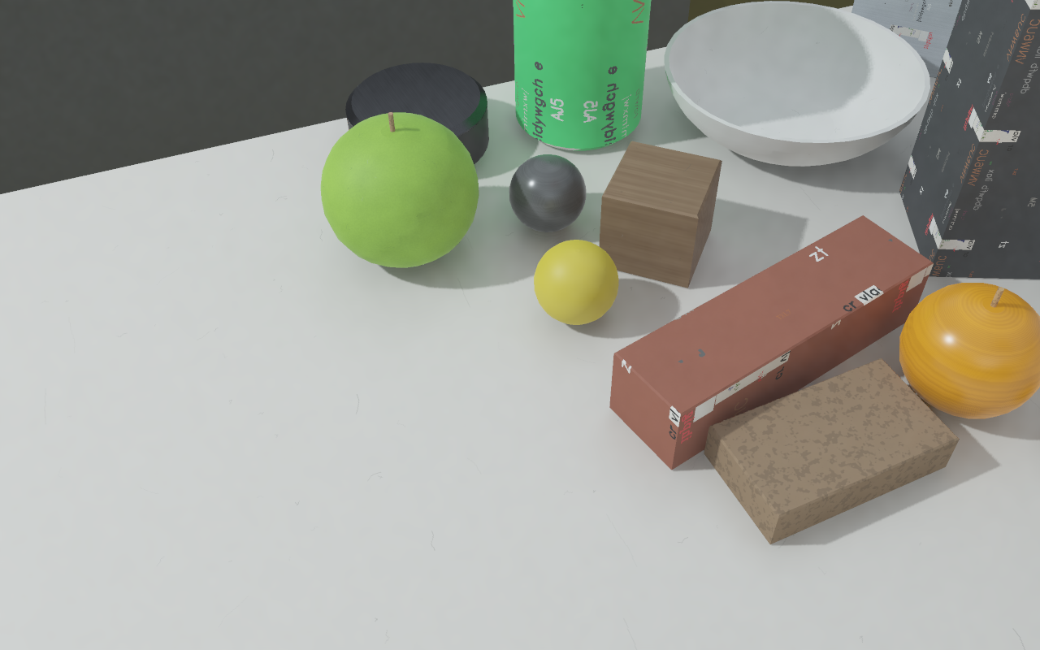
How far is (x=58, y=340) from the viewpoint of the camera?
1.673 feet

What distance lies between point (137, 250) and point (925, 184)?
1.425ft

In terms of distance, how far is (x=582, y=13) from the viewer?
0.541 metres

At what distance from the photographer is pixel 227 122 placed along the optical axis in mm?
1014

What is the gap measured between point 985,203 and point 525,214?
23.3 centimetres

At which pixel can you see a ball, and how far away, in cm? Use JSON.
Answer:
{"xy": [548, 192], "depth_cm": 53.1}

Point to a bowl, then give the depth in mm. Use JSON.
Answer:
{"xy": [795, 81], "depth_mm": 653}

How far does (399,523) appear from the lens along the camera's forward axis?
431mm

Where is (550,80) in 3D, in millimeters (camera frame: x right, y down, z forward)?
(18, -142, 577)

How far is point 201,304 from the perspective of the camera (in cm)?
52.6

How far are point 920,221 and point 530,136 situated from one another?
23.6 cm

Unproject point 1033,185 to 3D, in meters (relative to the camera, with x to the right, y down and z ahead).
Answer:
(0.250, -0.068, 0.485)

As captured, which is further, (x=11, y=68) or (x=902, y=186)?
(x=11, y=68)

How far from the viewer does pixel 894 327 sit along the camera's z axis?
50.3cm

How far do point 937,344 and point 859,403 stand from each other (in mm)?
42

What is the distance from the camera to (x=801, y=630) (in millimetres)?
394

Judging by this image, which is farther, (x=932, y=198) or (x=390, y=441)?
(x=932, y=198)

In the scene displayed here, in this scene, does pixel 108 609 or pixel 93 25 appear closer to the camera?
pixel 108 609

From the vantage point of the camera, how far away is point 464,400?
1.570 ft
